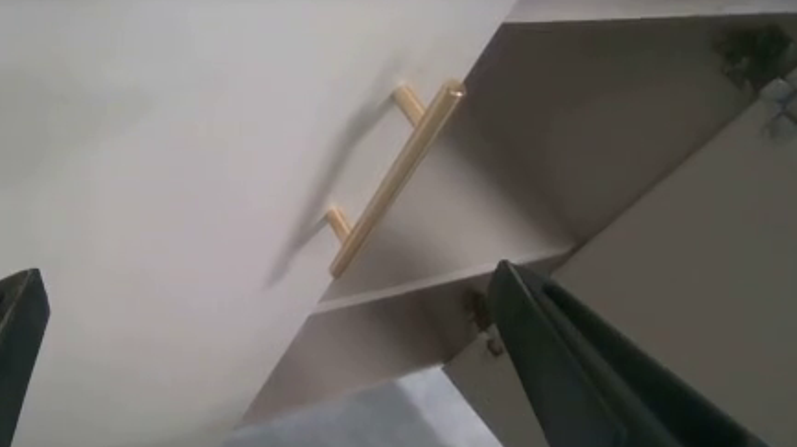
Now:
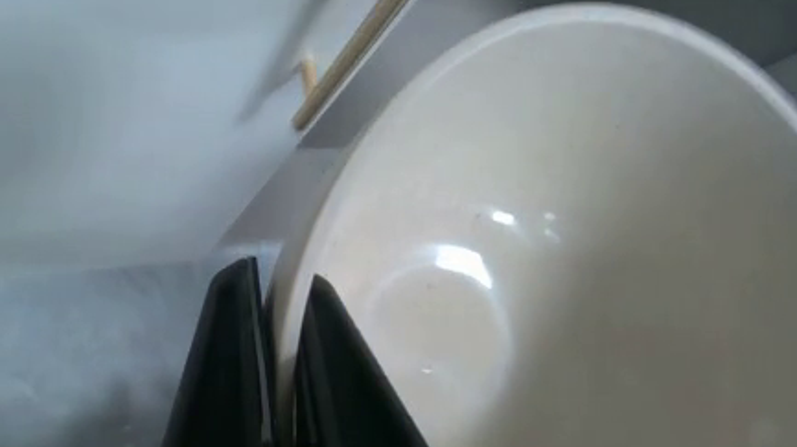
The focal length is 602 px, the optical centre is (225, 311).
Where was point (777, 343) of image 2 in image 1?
out of view
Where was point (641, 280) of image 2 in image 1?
out of view
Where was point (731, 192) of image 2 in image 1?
out of view
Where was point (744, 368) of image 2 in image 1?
out of view
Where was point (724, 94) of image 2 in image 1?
out of view
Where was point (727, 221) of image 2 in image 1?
out of view
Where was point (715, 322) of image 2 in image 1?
out of view
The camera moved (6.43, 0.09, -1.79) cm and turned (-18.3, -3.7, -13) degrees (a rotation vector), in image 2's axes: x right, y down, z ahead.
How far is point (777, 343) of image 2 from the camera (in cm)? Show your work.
In image 1: out of view, so can't triangulate
Estimated depth: about 14.0 cm
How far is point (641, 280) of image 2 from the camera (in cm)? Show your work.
In image 1: out of view, so can't triangulate
Estimated depth: about 15.8 cm
